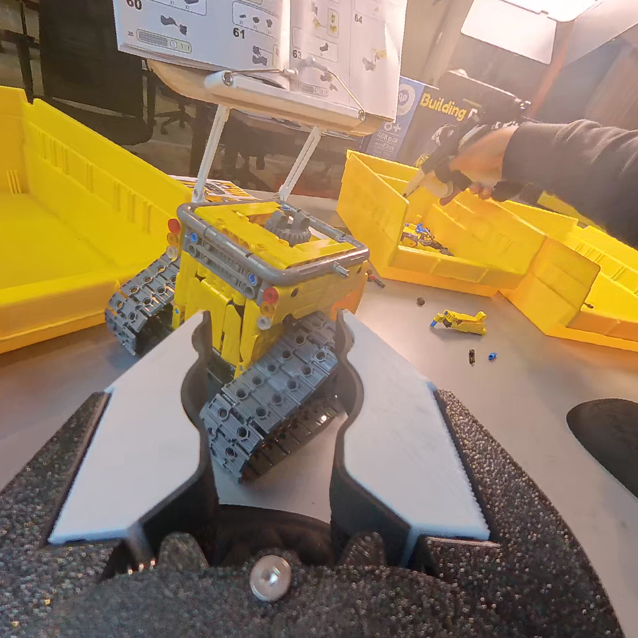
Tell me: point 129,583 or point 266,241, which is nearer the camera?
point 129,583
Could you estimate how far point 467,47 is from the camera?
72.2 cm
How far from the camera would you say point 149,65 is?
34.8 cm
Given 9.5 cm, is point 484,491 nearer the camera than that? Write 1 for yes and 0 for no.
1
Tell me how far into the scene point 170,54 sits, measured from the camera.
34.5 cm
Between point 93,143 and point 170,54, what's the distance?
11.2 cm
I need the actual distance from point 149,65 to point 129,583, not the on-screen one.
43.1 cm
